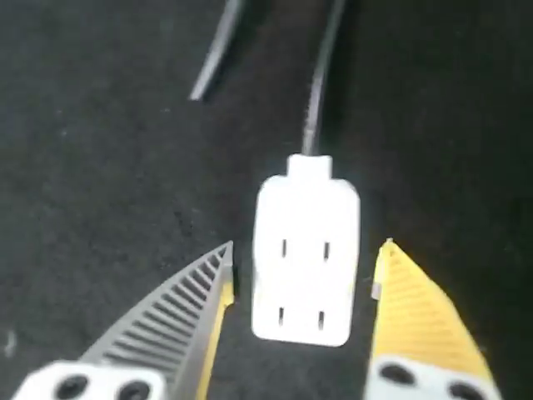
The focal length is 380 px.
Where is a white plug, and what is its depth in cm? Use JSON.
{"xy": [306, 232], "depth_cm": 10.5}
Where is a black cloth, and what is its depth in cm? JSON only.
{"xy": [128, 178], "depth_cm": 13.3}
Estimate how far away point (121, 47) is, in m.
0.123
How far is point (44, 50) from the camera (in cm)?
12.6
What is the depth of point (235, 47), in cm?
12.0
